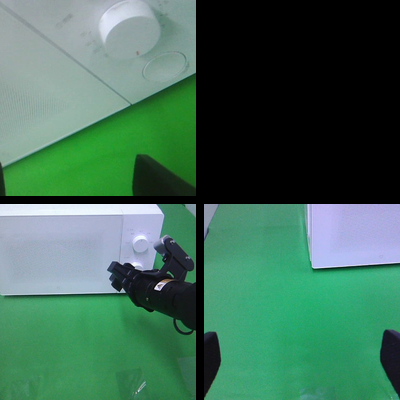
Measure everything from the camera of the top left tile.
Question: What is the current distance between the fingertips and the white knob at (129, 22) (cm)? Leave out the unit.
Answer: 9.7

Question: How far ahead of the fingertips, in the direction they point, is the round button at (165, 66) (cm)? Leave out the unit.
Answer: 9.5

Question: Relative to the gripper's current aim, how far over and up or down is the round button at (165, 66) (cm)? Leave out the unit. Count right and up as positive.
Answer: 8.3, 3.4

